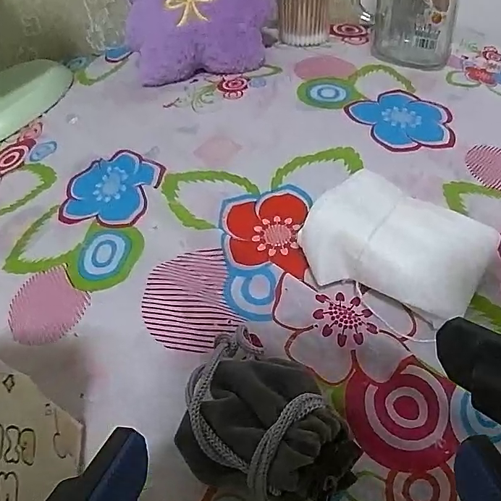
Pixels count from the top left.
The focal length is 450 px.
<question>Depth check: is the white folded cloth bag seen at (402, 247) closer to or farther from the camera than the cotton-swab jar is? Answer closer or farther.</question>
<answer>closer</answer>
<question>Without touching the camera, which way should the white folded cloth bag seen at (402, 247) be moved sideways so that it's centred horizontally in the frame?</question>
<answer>left</answer>
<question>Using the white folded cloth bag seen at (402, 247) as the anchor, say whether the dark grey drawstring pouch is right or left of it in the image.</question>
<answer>left</answer>
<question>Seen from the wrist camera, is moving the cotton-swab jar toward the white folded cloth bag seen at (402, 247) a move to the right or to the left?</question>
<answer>right</answer>
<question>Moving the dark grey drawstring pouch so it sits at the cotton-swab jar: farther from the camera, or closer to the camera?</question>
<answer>farther</answer>
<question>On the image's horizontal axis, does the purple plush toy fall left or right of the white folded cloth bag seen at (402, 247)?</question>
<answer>left</answer>
